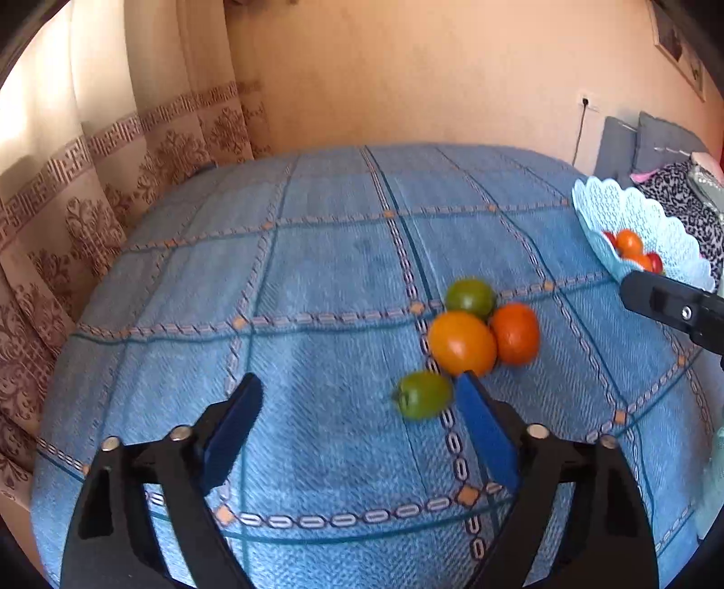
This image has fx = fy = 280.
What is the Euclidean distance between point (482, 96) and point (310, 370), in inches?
About 49.9 inches

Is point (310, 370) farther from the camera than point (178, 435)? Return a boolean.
True

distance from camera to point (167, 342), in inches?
About 7.0 inches

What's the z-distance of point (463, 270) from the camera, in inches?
About 8.8 inches

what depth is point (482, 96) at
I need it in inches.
About 34.0 inches

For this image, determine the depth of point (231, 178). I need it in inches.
About 15.3 inches

